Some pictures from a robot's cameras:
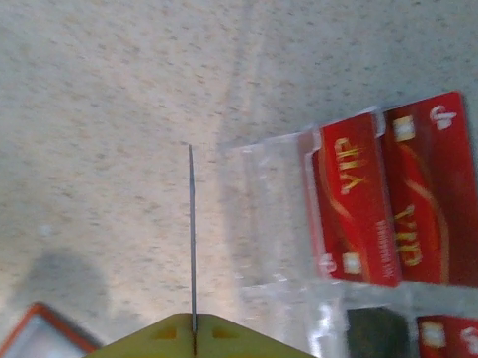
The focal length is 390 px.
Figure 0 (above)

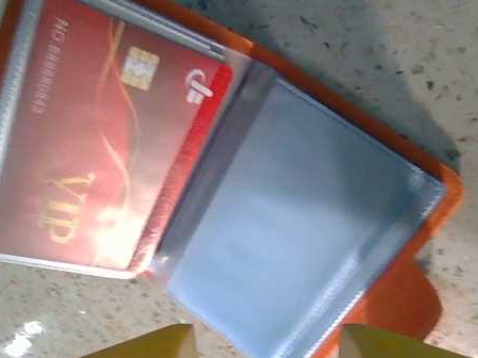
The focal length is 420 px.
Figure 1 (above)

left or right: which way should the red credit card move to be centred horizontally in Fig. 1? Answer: right
